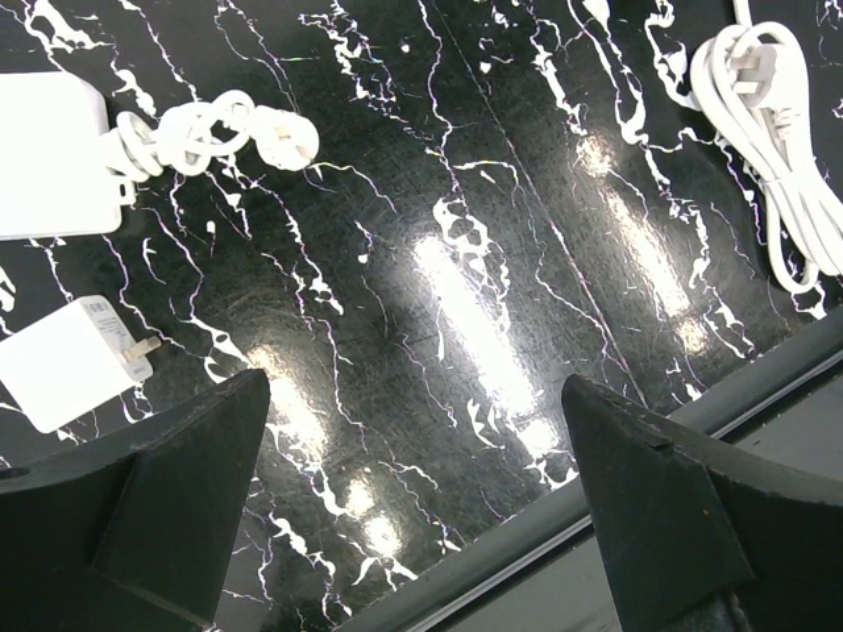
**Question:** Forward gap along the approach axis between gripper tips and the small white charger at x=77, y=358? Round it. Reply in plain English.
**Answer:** The remaining forward travel before the fingers are even with the small white charger at x=77, y=358 is 8cm.

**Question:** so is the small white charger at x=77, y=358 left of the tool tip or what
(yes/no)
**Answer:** yes

